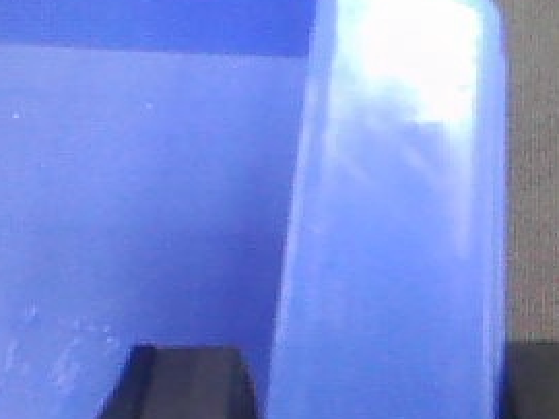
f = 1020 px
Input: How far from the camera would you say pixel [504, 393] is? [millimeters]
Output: 102 mm
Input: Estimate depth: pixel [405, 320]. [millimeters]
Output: 103 mm
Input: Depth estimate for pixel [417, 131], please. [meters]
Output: 0.112 m
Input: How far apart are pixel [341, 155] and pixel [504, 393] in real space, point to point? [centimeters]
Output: 3.0 cm
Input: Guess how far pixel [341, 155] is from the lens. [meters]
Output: 0.111 m
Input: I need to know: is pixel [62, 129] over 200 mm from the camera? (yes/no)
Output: Yes
